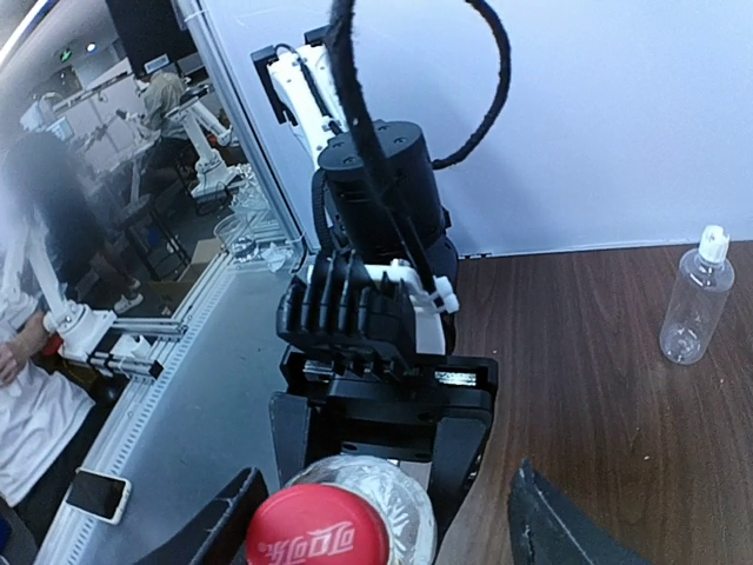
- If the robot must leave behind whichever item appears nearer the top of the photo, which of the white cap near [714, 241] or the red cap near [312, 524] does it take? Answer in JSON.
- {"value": "the red cap"}
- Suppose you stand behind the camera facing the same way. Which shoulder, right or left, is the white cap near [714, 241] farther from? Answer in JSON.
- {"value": "left"}
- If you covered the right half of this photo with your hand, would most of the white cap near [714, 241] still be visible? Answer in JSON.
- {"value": "no"}
